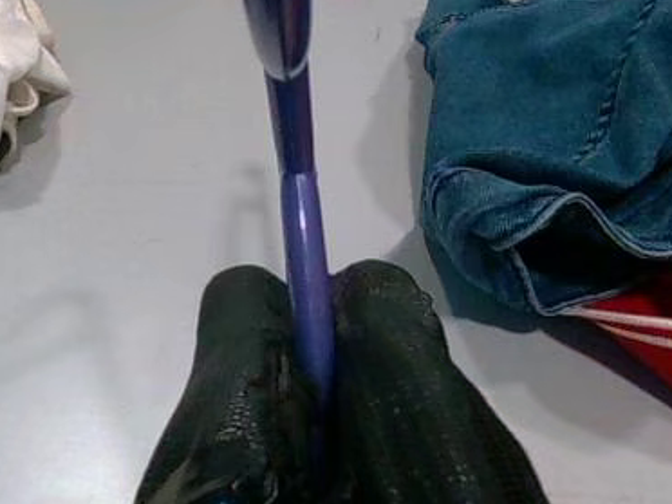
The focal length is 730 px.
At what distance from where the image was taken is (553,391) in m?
0.237

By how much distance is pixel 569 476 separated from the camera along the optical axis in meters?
0.211

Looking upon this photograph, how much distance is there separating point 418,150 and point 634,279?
0.147 meters

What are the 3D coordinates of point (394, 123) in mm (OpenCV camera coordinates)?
(31, -68, 399)

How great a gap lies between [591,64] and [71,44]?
0.369m

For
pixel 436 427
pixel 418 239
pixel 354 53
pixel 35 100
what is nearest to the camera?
pixel 436 427

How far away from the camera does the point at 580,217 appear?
226 mm

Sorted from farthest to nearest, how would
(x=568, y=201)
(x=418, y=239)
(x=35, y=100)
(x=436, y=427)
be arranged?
1. (x=35, y=100)
2. (x=418, y=239)
3. (x=568, y=201)
4. (x=436, y=427)

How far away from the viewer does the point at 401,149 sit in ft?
1.229

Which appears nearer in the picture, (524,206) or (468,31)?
(524,206)

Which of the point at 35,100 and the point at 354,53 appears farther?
the point at 354,53

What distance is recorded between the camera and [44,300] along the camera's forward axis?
0.276 m

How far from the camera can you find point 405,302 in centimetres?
8.4

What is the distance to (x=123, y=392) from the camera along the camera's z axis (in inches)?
9.41

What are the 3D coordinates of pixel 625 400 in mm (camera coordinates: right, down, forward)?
(88, 45, 233)

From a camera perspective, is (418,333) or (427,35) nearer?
(418,333)

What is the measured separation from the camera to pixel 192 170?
1.180ft

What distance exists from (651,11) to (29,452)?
26.2cm

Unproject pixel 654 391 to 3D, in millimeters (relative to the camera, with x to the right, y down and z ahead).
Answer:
(97, 43, 236)

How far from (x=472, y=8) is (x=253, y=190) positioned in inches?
8.91

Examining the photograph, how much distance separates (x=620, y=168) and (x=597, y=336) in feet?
0.185

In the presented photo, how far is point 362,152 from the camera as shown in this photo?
0.372 m
